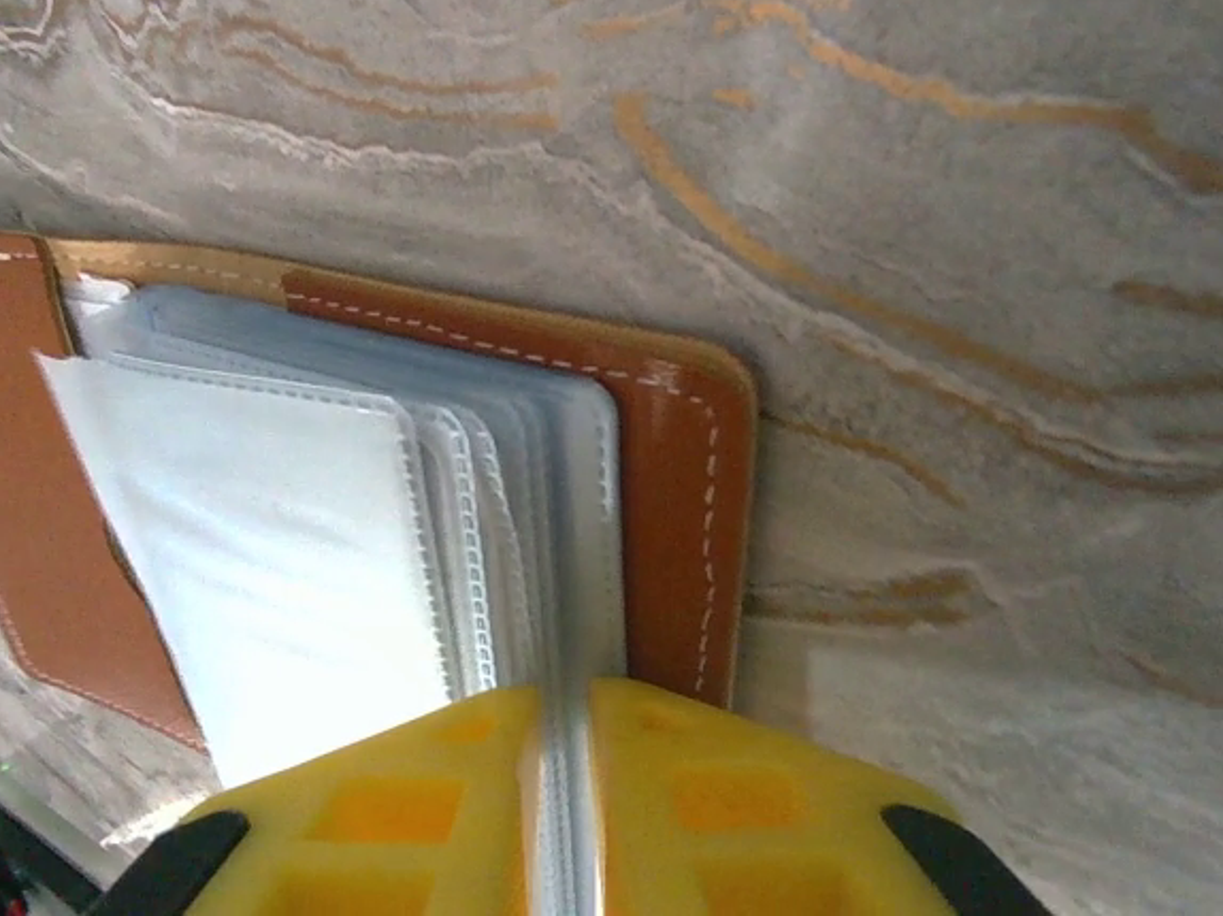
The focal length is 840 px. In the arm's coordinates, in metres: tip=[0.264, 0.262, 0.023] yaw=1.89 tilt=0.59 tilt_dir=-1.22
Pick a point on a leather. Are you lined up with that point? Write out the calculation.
Leather: at (77, 627)
Where the gripper would land: (566, 720)
Offset right in the image: about -0.117 m
Offset up in the image: about -0.039 m, ignoring height (the point only appears above the landing spot because of the viewpoint)
Image right, in the arm's axes = (cos(yaw), sin(yaw)) = (cos(1.89), sin(1.89)) = (-0.314, 0.949)
Image up, in the arm's axes = (-sin(yaw), cos(yaw)) = (-0.949, -0.314)
Move = offset right * image right + offset up * image up = -0.117 * (-0.314, 0.949) + (-0.039) * (-0.949, -0.314) = (0.074, -0.099) m
Target = tip + move = (0.264, 0.262) + (0.074, -0.099) = (0.338, 0.163) m
Distance to move = sqrt(0.074^2 + (-0.099)^2) = 0.124 m
Lined up (within 0.02 m)? 0.124 >= 0.02, so no
